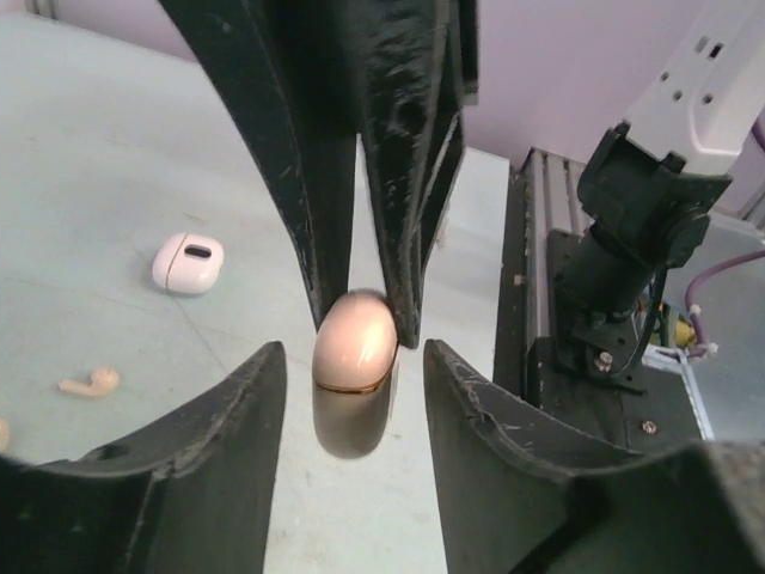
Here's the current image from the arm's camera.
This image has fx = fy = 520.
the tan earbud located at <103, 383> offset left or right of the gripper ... Left: 14.2 centimeters
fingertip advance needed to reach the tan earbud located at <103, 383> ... 6.2 centimeters
